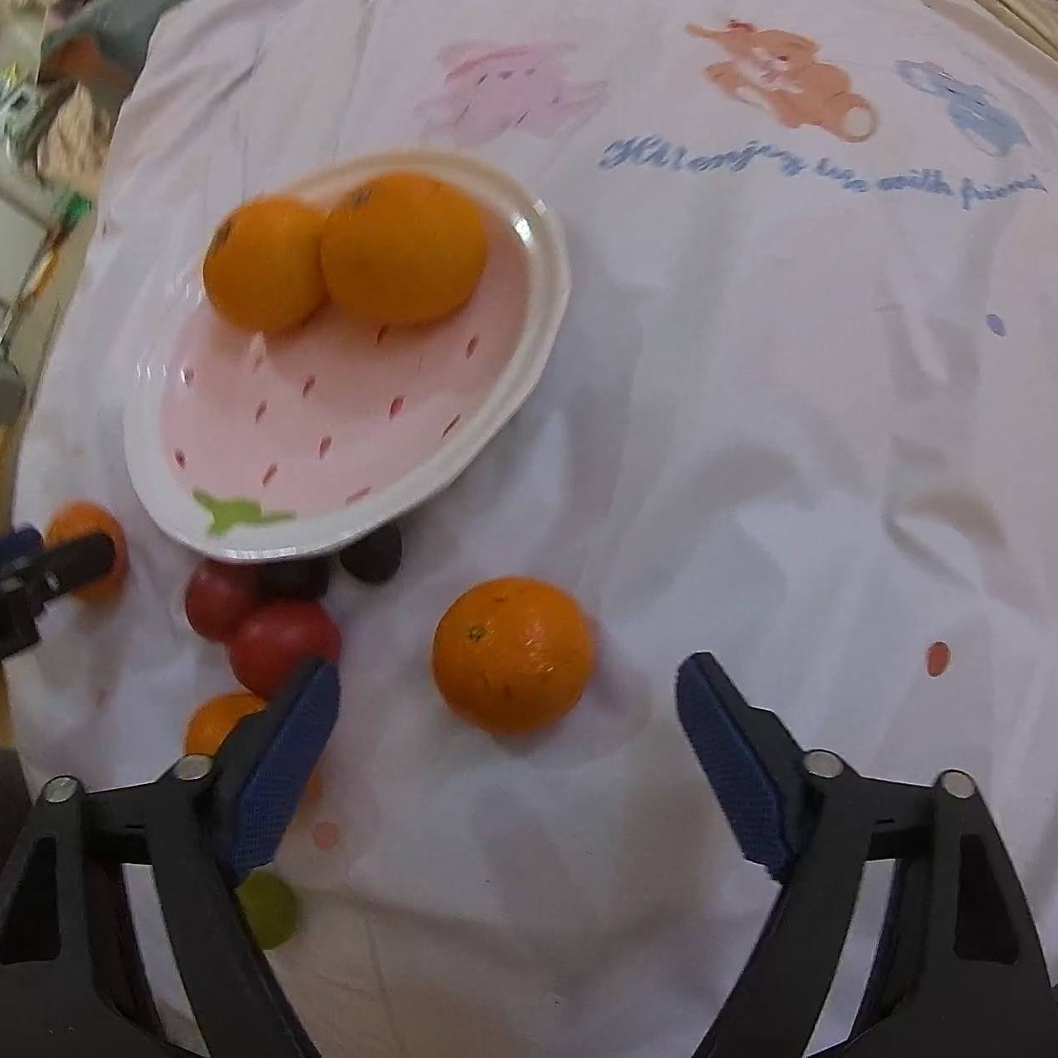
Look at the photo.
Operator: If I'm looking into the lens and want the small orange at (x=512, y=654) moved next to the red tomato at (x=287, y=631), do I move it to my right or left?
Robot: right
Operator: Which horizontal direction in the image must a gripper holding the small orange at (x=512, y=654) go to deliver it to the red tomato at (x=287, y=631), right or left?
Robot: left
